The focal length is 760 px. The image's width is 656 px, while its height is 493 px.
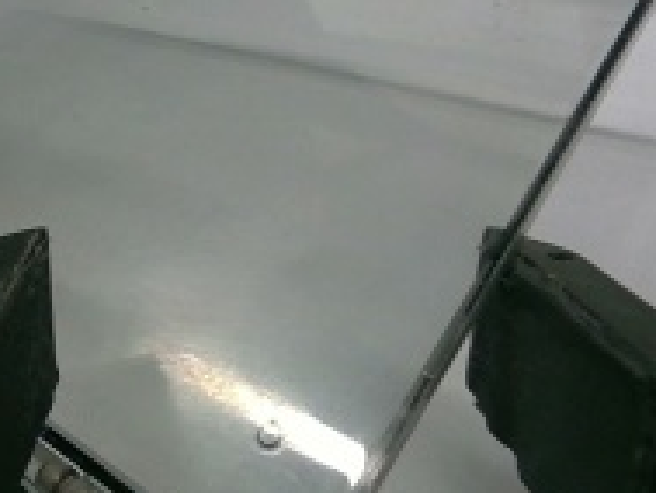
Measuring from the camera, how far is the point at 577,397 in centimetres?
7.5

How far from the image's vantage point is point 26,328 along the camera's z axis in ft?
0.24

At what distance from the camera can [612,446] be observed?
7.0 centimetres

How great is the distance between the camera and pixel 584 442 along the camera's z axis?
7.4 centimetres

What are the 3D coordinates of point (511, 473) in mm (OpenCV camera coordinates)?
(28, 36, 125)

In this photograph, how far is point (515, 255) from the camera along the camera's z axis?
8.8 centimetres

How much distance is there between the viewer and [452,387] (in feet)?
0.44

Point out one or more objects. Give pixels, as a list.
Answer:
- clear lid (244, 168)

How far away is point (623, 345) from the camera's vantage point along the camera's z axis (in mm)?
70

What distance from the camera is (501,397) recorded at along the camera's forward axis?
89 millimetres
